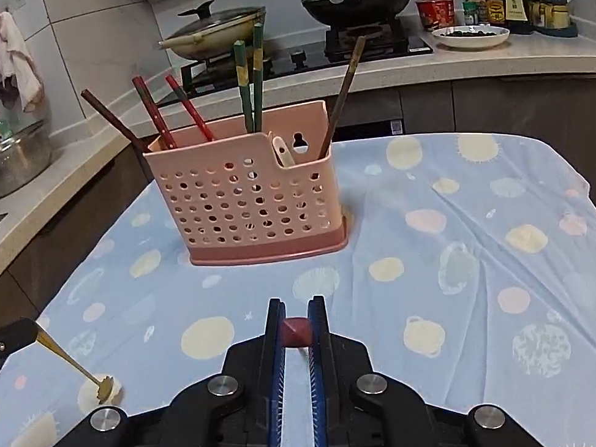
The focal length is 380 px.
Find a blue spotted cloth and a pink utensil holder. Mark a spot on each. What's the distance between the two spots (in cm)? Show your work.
Blue spotted cloth: pixel (481, 277), depth ≈ 32.0 cm
Pink utensil holder: pixel (239, 208), depth ≈ 38.3 cm
Offset across the image ≈ 23.7 cm
Depth offset = 38.3 − 32.0 = 6.3 cm
Distance = √(offset across the image² + depth offset²) = √(23.7² + 6.3²) = 24.5 cm
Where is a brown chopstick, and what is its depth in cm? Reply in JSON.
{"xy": [89, 98], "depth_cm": 31.5}
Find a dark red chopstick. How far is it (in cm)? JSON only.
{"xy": [181, 95], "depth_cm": 39.0}
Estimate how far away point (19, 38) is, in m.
0.776
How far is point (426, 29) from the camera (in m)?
1.083
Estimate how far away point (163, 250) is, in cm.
48.0
